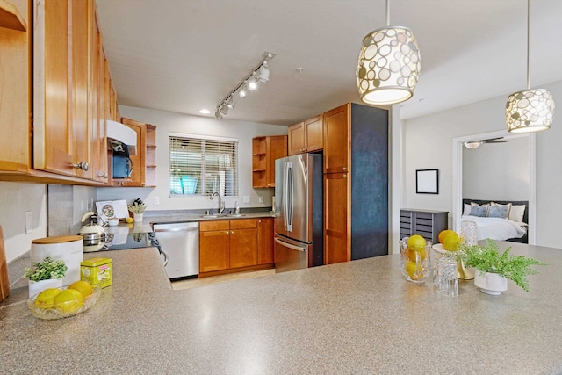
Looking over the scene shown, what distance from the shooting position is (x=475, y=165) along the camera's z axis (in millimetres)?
7227

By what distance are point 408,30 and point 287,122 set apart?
4.10 metres

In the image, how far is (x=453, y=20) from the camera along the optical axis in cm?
196

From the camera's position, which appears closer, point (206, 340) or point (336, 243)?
point (206, 340)

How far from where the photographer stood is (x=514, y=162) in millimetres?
6484

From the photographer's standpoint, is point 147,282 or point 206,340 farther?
point 147,282

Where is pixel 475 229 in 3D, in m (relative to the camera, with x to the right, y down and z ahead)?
(1.00, 0.22, 1.43)

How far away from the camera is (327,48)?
2354 millimetres

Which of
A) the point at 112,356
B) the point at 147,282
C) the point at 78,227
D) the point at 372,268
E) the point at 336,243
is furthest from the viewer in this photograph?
the point at 336,243

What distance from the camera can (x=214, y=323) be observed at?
0.85 m

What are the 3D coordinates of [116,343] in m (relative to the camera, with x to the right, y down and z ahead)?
(-0.44, 0.42, 0.75)

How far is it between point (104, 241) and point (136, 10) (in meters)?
1.71

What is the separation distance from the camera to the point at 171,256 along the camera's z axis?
3752 mm

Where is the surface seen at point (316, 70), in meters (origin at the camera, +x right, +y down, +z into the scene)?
(0.36, -1.18, 2.80)

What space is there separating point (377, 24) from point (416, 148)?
11.4ft

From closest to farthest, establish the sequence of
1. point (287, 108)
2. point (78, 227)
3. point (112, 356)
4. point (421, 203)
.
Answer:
point (112, 356) < point (78, 227) < point (287, 108) < point (421, 203)

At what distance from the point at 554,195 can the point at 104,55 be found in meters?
4.72

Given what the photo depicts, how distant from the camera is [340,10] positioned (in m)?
1.83

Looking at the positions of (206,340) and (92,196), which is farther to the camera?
(92,196)

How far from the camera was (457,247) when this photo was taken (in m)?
1.34

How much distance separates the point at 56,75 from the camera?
0.75 m

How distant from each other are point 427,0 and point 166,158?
3748 mm

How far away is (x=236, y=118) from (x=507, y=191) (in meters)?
6.54
